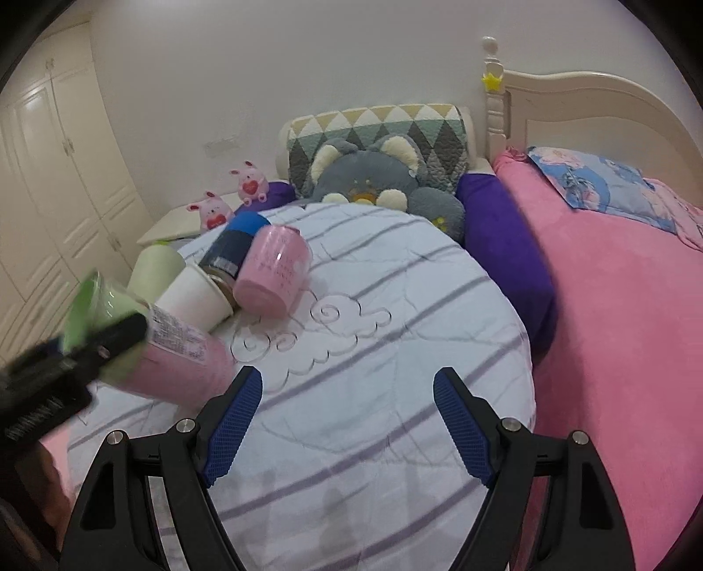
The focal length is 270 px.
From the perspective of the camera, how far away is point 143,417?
0.19m

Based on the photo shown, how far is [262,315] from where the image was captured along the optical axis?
0.814 feet

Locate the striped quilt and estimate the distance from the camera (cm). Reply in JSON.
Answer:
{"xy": [396, 351], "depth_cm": 20.1}

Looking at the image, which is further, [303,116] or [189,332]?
[303,116]

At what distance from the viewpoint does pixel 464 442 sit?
0.260 ft

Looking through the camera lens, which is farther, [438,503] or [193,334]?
[193,334]

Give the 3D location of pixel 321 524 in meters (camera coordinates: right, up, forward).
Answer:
(-0.014, -0.133, 0.120)

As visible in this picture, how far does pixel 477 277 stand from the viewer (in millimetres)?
240

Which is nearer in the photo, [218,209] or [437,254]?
[437,254]

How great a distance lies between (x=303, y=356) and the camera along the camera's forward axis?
21.5cm

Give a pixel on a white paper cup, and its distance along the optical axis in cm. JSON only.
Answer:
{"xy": [193, 294], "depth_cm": 22.2}

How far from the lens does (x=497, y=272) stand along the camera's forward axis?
47.0cm

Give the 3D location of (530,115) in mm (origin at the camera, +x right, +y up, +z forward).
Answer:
(712, 714, 671)

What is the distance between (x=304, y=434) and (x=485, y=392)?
12.8cm

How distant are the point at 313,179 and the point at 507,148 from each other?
2.549ft

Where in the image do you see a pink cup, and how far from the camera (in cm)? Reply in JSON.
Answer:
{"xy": [275, 272], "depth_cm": 22.8}

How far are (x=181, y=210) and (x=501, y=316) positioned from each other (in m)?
1.80

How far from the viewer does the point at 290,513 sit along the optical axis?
0.417ft

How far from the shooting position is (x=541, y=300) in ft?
1.34

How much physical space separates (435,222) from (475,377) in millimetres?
612
